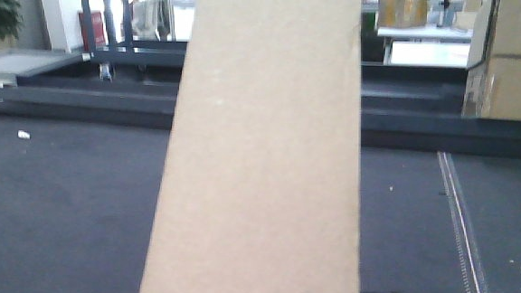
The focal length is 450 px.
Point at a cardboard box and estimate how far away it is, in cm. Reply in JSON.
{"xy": [259, 208], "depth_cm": 9.0}
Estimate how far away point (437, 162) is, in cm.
94.6
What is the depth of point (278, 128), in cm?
9.4
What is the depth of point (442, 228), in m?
0.718
